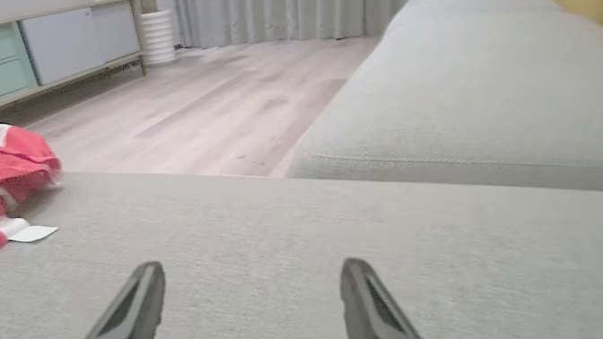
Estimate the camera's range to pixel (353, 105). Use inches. It's 27.7 in away.
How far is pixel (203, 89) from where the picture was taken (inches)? 100.9 in.
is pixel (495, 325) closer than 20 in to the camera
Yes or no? yes
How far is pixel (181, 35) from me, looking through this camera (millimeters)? Pixel (181, 35) sits about 4071 mm away.
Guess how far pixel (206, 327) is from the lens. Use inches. Around 8.9 in.
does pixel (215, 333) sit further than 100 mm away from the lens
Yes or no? yes
